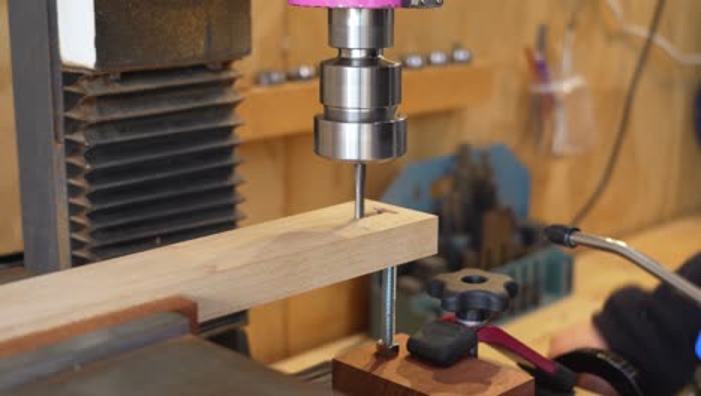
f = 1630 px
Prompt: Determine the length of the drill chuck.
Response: About 3.8 inches.

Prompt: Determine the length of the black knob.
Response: About 2.4 inches.

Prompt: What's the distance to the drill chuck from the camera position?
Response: About 40.5 inches.

